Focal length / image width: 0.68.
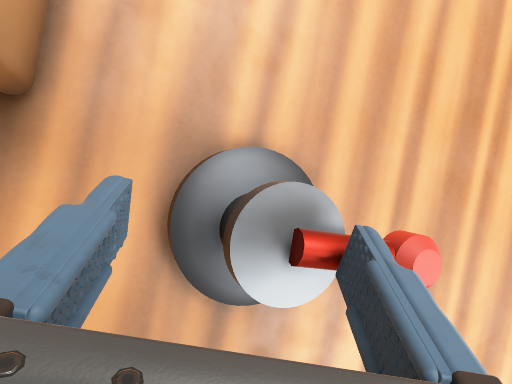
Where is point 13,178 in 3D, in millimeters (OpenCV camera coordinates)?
(-130, -7, 188)

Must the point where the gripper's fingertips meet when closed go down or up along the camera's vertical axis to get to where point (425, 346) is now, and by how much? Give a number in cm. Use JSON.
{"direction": "down", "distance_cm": 2.4}

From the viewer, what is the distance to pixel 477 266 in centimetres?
30.9

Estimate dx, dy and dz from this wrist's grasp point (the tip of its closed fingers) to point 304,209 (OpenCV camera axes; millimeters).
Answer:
(30, -8, 14)

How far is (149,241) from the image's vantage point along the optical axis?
0.700 feet

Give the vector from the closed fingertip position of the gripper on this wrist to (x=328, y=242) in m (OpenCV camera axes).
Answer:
(0.039, 0.006, 0.007)

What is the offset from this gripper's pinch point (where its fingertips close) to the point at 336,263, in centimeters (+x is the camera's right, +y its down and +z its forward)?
(4.3, 1.6, 0.9)

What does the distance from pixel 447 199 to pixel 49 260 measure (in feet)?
0.967

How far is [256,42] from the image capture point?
22.9 centimetres

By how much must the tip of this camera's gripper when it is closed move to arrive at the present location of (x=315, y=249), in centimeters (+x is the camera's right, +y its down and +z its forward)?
(3.3, 0.9, 0.3)

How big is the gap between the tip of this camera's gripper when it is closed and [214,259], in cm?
6.2

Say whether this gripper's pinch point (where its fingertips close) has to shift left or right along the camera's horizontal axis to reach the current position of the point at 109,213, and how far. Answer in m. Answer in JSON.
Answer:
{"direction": "left", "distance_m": 0.042}

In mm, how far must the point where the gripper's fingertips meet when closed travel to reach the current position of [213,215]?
56

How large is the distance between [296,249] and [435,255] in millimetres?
70

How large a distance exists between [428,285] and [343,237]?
0.161ft

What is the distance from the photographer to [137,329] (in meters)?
0.214

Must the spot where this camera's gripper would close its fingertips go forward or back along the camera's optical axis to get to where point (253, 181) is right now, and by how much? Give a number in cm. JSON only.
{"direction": "forward", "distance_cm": 6.0}

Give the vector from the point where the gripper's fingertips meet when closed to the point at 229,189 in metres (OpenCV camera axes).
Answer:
(-0.009, -0.018, 0.055)

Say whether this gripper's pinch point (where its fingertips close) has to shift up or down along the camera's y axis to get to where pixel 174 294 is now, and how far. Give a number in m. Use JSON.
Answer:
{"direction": "down", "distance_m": 0.048}

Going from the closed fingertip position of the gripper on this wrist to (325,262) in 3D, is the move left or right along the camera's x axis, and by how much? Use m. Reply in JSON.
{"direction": "right", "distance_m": 0.038}
